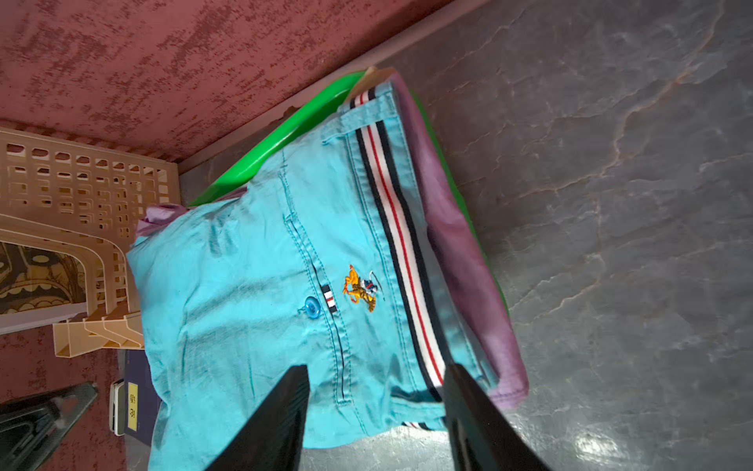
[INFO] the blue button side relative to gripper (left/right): left
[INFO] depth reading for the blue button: 8 inches
